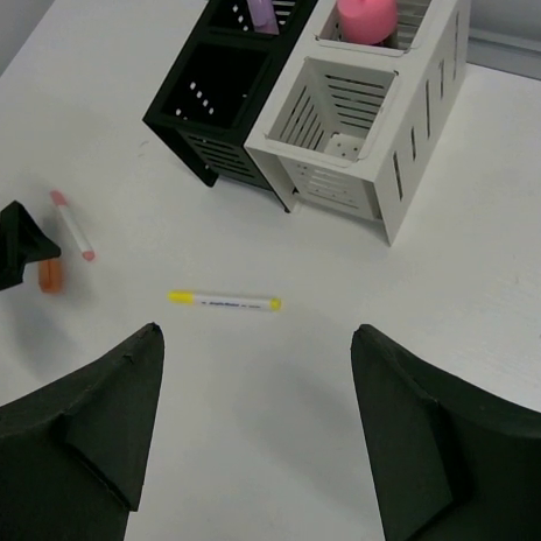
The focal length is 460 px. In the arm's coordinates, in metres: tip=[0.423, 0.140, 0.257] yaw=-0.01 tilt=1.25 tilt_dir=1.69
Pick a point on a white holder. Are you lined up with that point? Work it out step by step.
White holder: at (351, 133)
Where the gripper would land if it went straight down: (373, 400)
Error right in the picture ≈ 0.006 m (measured in the arm's xy plane; from this camera angle, the point appears left of the landing spot)
Error up in the picture ≈ 0.245 m
Picture right, in the arm's axes = (cos(yaw), sin(yaw)) = (cos(-0.01), sin(-0.01)) = (1.000, -0.010)
Picture up, in the arm's axes = (-sin(yaw), cos(yaw)) = (0.010, 1.000)
Move = error right × picture right + error up × picture up = 0.006 × (1.000, -0.010) + 0.245 × (0.010, 1.000) = (0.008, 0.245) m
New position = tip + move = (0.423, 0.140) + (0.008, 0.245) = (0.431, 0.385) m
Distance to move = √(0.008² + 0.245²) = 0.245 m
Lined up (within 0.02 m)? 0.245 ≥ 0.02, so no
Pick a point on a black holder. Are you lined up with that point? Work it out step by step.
Black holder: at (211, 110)
Where the gripper would land if it went straight down: (373, 400)
Error right in the picture ≈ -0.123 m
Error up in the picture ≈ 0.276 m
Picture right, in the arm's axes = (cos(yaw), sin(yaw)) = (cos(-0.01), sin(-0.01)) = (1.000, -0.010)
Picture up, in the arm's axes = (-sin(yaw), cos(yaw)) = (0.010, 1.000)
Move = error right × picture right + error up × picture up = -0.123 × (1.000, -0.010) + 0.276 × (0.010, 1.000) = (-0.120, 0.277) m
New position = tip + move = (0.423, 0.140) + (-0.120, 0.277) = (0.303, 0.417) m
Distance to move = √((-0.120)² + 0.277²) = 0.302 m
Lined up (within 0.02 m)? 0.302 ≥ 0.02, so no
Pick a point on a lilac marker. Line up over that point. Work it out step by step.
Lilac marker: at (260, 5)
Where the gripper would land if it went straight down: (373, 400)
Error right in the picture ≈ -0.055 m
Error up in the picture ≈ 0.344 m
Picture right, in the arm's axes = (cos(yaw), sin(yaw)) = (cos(-0.01), sin(-0.01)) = (1.000, -0.010)
Picture up, in the arm's axes = (-sin(yaw), cos(yaw)) = (0.010, 1.000)
Move = error right × picture right + error up × picture up = -0.055 × (1.000, -0.010) + 0.344 × (0.010, 1.000) = (-0.052, 0.345) m
New position = tip + move = (0.423, 0.140) + (-0.052, 0.345) = (0.371, 0.485) m
Distance to move = √((-0.052)² + 0.345²) = 0.349 m
Lined up before the move (within 0.02 m)? 0.349 ≥ 0.02, so no
